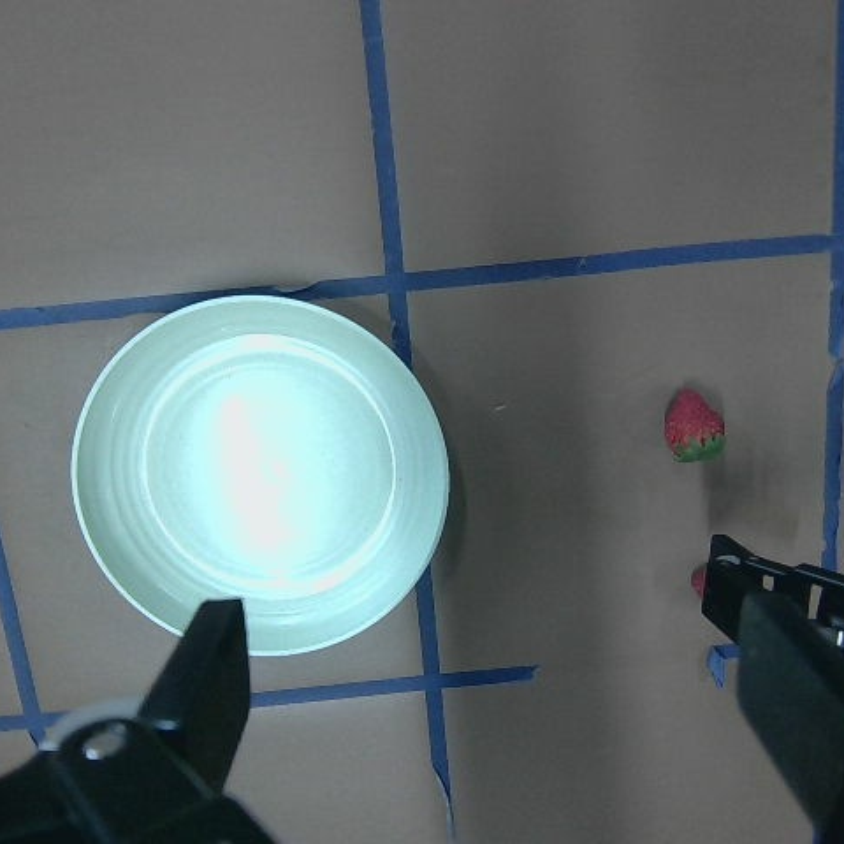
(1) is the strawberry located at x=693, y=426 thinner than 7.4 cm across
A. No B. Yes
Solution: B. Yes
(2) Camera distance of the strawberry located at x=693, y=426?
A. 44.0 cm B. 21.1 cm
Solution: A. 44.0 cm
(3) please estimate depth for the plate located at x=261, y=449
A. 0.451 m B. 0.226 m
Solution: A. 0.451 m
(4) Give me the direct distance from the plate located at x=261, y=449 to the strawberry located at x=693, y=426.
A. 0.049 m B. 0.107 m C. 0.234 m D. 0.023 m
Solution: C. 0.234 m
